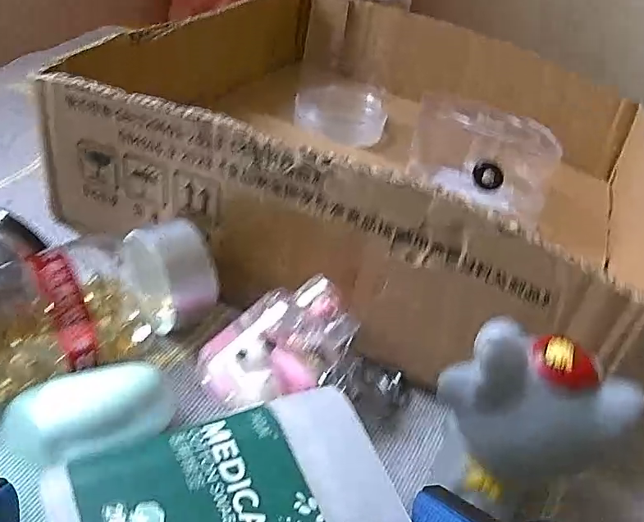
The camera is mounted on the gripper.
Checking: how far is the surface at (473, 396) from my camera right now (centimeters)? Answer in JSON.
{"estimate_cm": 15.8}
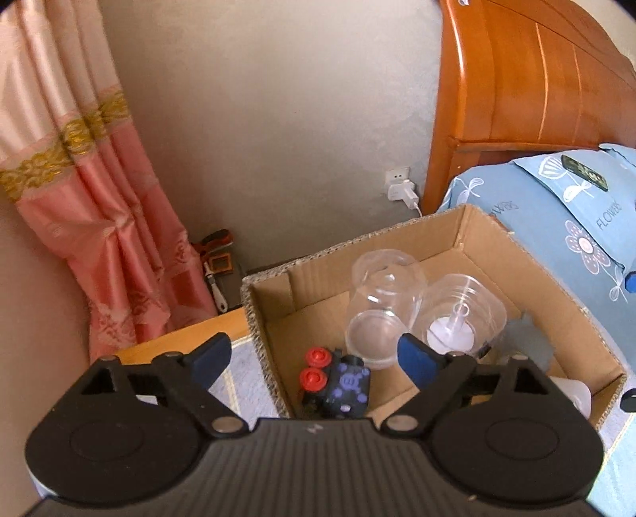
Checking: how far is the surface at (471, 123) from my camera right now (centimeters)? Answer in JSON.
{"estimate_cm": 57.2}
